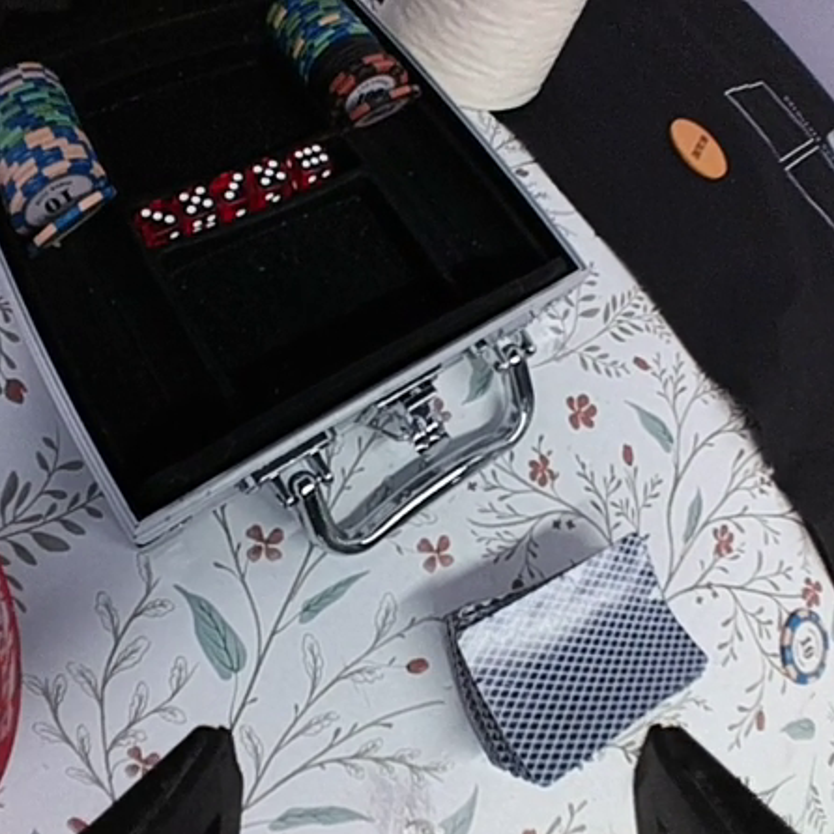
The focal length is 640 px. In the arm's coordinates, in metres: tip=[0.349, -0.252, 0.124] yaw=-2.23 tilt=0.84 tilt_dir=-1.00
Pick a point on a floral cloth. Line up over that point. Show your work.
Floral cloth: pixel (244, 629)
Where the gripper would land: (313, 702)
Gap right in the image ≈ -0.025 m
Gap up in the image ≈ 0.024 m
Image right, in the arm's axes = (cos(yaw), sin(yaw)) = (cos(-2.23), sin(-2.23)) = (-0.612, -0.790)
Image up, in the arm's axes = (-sin(yaw), cos(yaw)) = (0.790, -0.612)
Move = gap right × image right + gap up × image up = -0.025 × (-0.612, -0.790) + 0.024 × (0.790, -0.612) = (0.034, 0.005) m
Goal = tip + move = (0.349, -0.252) + (0.034, 0.005) = (0.383, -0.247) m
Length of the move = √(0.034² + 0.005²) = 0.034 m
Already lined up (within 0.02 m)? 0.034 ≥ 0.02, so no
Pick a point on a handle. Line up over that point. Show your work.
Handle: pixel (460, 457)
Where the gripper would land: (313, 702)
Gap right in the image ≈ 0.052 m
Gap up in the image ≈ 0.091 m
Image right, in the arm's axes = (cos(yaw), sin(yaw)) = (cos(-2.23), sin(-2.23)) = (-0.612, -0.790)
Image up, in the arm's axes = (-sin(yaw), cos(yaw)) = (0.790, -0.612)
Move = gap right × image right + gap up × image up = 0.052 × (-0.612, -0.790) + 0.091 × (0.790, -0.612) = (0.040, -0.097) m
Goal = tip + move = (0.349, -0.252) + (0.040, -0.097) = (0.389, -0.349) m
Length of the move = √(0.040² + (-0.097)²) = 0.105 m
Already lined up (within 0.02 m)? 0.105 ≥ 0.02, so no
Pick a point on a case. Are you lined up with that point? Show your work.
Case: pixel (210, 363)
Where the gripper would land: (313, 702)
Gap right in the image ≈ -0.044 m
Gap up in the image ≈ 0.108 m
Image right, in the arm's axes = (cos(yaw), sin(yaw)) = (cos(-2.23), sin(-2.23)) = (-0.612, -0.790)
Image up, in the arm's axes = (-sin(yaw), cos(yaw)) = (0.790, -0.612)
Move = gap right × image right + gap up × image up = -0.044 × (-0.612, -0.790) + 0.108 × (0.790, -0.612) = (0.112, -0.031) m
Goal = tip + move = (0.349, -0.252) + (0.112, -0.031) = (0.461, -0.283) m
Length of the move = √(0.112² + (-0.031)²) = 0.116 m
Lined up (within 0.02 m)? 0.116 ≥ 0.02, so no
